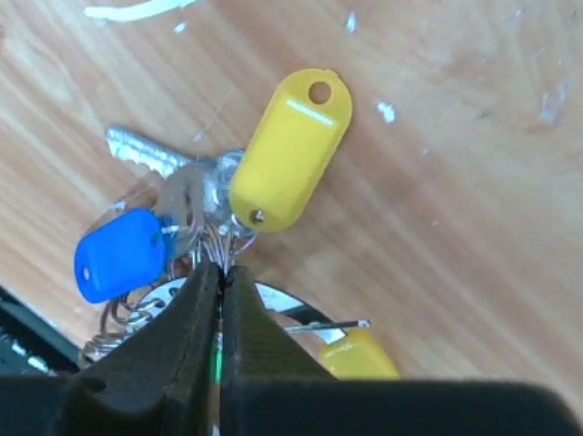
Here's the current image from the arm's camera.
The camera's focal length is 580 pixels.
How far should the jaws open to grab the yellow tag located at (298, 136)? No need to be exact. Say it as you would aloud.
two centimetres
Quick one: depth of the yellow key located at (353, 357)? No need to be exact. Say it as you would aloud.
eighteen centimetres
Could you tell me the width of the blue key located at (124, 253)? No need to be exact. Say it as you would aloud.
two centimetres
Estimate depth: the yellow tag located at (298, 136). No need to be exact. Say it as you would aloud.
sixteen centimetres
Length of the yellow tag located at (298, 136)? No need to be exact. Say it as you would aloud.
five centimetres
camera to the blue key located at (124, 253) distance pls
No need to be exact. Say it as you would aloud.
sixteen centimetres
